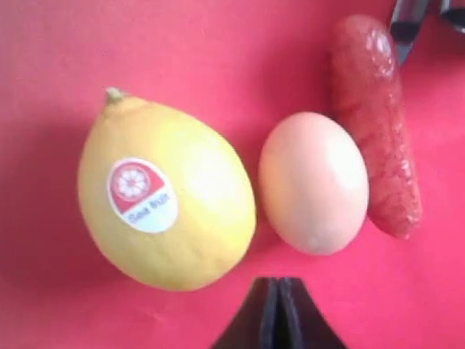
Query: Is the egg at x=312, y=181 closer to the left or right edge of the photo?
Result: right
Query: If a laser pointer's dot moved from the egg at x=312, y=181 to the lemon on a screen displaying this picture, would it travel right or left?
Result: left
